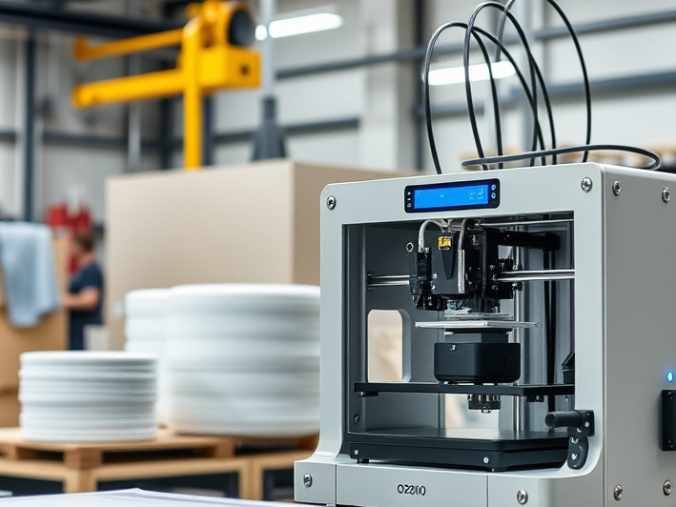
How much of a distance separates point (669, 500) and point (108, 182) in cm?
462

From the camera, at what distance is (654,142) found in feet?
35.1

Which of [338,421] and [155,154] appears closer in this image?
[338,421]

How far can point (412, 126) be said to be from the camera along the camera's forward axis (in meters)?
12.5

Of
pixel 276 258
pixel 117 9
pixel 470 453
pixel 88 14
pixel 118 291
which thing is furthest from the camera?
pixel 117 9

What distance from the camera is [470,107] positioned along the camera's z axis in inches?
70.2

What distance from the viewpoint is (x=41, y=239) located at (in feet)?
31.5

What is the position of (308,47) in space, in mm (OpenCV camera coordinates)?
(-312, -2173, 13673)

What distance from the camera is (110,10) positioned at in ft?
49.7

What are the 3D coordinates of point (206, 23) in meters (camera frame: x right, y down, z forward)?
(-0.96, -1.68, 9.47)

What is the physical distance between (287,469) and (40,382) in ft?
3.04

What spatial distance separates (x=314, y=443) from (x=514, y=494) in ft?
9.83

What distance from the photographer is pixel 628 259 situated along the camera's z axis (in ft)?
5.28

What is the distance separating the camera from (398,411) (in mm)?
1858

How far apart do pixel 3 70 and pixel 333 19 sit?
4704mm

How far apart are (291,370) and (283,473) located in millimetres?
560

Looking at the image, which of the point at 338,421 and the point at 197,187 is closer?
the point at 338,421

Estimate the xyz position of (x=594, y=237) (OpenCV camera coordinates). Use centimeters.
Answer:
(31, -2, 156)

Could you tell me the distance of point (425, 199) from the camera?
5.52ft

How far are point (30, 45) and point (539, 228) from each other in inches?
512

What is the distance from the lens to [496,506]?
155cm

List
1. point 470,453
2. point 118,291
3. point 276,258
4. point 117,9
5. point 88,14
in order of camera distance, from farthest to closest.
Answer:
point 117,9 > point 88,14 > point 118,291 > point 276,258 > point 470,453
